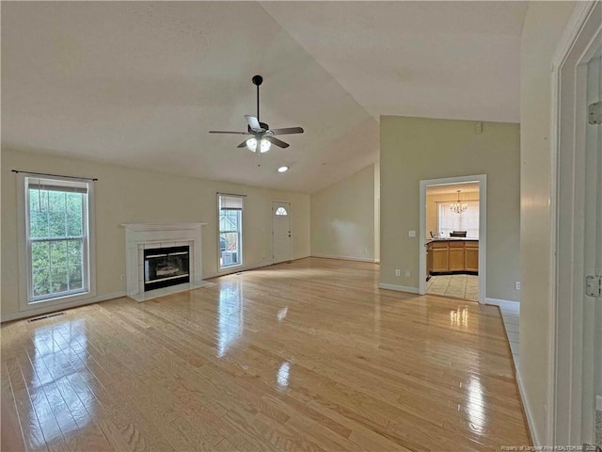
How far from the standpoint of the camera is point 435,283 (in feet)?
18.6

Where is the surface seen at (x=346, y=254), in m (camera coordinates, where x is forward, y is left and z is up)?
(9.21, -1.57, -0.99)

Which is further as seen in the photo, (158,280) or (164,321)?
(158,280)

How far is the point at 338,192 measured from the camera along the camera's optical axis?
30.7 ft

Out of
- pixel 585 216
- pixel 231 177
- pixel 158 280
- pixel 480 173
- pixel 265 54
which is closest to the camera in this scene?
pixel 585 216

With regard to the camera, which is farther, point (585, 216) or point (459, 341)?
point (459, 341)

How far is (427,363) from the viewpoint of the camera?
2.53 meters

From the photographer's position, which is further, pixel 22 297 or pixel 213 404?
pixel 22 297

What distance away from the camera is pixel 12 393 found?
216 cm

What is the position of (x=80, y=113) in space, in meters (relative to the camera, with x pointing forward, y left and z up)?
(3.39, 2.79, 1.42)

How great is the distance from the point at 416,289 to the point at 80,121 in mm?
5775

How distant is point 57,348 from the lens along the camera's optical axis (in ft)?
9.46

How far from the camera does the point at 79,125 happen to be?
11.8 feet

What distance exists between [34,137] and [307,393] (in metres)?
4.64

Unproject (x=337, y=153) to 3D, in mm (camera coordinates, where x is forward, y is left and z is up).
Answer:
(6867, -928, 1867)

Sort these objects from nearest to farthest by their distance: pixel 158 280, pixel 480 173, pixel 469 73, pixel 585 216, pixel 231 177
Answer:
pixel 585 216, pixel 469 73, pixel 480 173, pixel 158 280, pixel 231 177

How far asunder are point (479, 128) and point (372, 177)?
4.35 m

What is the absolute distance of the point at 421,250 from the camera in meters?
4.80

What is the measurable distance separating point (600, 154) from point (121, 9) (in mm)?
3490

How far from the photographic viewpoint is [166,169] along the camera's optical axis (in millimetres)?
5480

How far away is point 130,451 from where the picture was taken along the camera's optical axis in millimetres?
1574

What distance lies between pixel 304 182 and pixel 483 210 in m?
5.10

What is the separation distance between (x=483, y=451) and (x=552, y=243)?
1.26 metres
